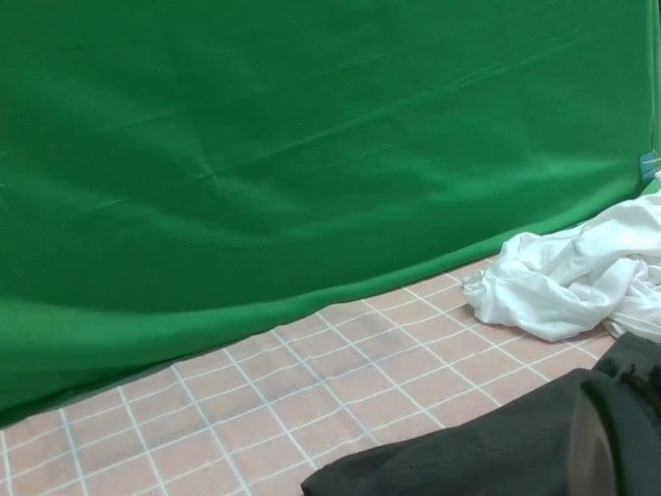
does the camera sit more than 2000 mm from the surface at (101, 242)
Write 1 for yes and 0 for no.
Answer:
0
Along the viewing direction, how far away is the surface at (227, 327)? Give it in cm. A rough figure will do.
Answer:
I'd say 71 cm.
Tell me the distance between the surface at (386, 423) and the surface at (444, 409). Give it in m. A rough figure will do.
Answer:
I'd say 0.04 m.
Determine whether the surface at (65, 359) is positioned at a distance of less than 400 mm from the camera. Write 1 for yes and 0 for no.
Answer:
0
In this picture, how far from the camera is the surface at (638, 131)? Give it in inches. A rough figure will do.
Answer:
Close to 36 in.
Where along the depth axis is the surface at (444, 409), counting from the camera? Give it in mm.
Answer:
Looks like 562 mm.
